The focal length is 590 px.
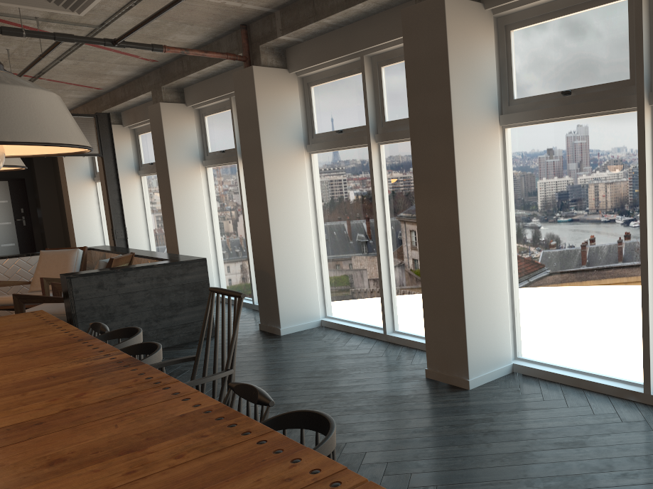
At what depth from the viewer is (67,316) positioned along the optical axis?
20.8 ft

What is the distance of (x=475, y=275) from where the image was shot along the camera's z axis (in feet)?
13.3

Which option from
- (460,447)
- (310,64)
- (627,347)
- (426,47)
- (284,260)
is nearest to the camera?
(460,447)

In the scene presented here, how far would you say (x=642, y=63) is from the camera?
10.1 ft

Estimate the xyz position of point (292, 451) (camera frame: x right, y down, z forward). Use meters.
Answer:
(-0.08, 0.54, 1.63)

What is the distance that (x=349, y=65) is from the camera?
5805mm

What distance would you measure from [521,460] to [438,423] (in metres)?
0.74

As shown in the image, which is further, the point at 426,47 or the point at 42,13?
the point at 42,13

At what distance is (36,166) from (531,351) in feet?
46.8

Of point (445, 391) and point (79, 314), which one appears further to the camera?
point (79, 314)

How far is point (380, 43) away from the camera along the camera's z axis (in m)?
5.08

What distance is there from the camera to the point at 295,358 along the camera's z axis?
550 cm

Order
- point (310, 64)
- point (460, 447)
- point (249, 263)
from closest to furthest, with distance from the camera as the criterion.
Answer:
point (460, 447) → point (310, 64) → point (249, 263)

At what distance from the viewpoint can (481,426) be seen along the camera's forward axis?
3402mm

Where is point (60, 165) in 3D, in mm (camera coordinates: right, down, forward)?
(-4923, -1538, 13852)

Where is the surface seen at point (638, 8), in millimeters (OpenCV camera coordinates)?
(1721, -1374, 3063)

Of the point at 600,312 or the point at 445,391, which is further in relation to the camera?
the point at 445,391

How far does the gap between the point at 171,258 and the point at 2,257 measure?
126 inches

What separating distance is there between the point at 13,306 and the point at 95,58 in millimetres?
2969

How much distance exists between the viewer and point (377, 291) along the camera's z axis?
19.3ft

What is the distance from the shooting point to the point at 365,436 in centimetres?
356

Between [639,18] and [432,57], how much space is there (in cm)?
140

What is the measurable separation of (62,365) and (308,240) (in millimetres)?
3808
